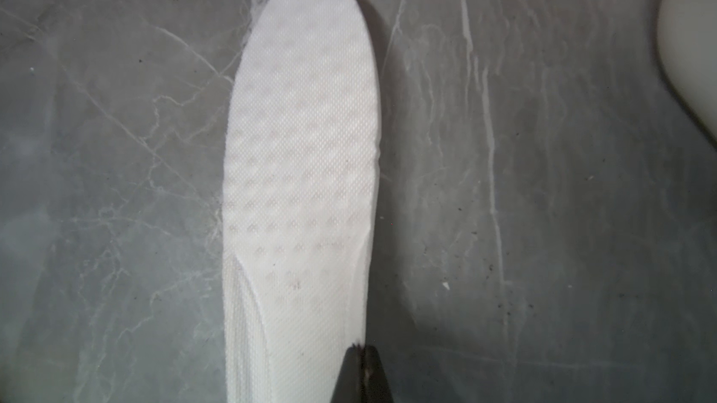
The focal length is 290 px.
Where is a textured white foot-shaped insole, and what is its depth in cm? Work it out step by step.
Pixel: (303, 149)
Edge pixels: (223, 214), (373, 218)
Apparent size = √((373 - 223)² + (218 - 214)²) = 150 px
Real size ≈ 6.5 cm
Depth = focal length · real size / apparent size = 290 · 6.5 / 150 = 12.6 cm
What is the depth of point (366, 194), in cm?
11.6
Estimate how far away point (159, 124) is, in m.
0.137
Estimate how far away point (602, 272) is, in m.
0.112
